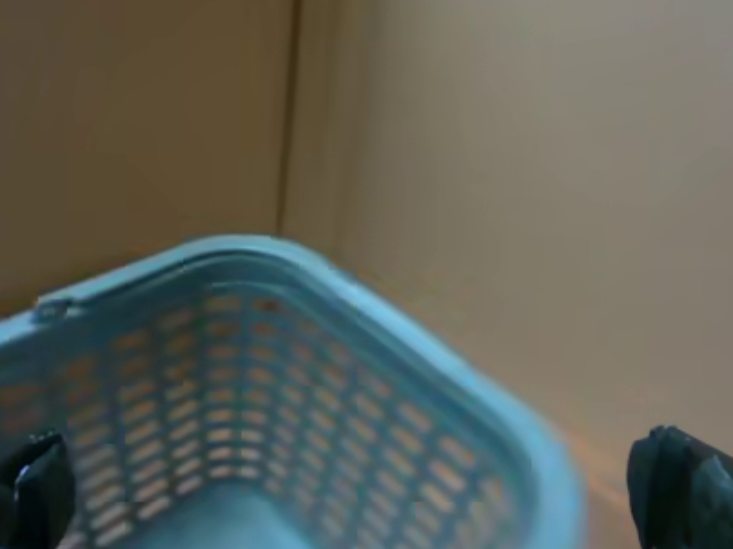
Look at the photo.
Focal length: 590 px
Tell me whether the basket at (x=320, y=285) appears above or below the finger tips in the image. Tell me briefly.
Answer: In the image, the basket at (x=320, y=285) is above the finger tips.
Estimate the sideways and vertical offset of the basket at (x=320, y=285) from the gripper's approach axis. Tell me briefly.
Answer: You'd move 2.8 cm left and 13.1 cm down.
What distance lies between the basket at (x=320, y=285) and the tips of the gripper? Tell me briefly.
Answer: Close to 31.8 cm.
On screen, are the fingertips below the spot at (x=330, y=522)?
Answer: No.
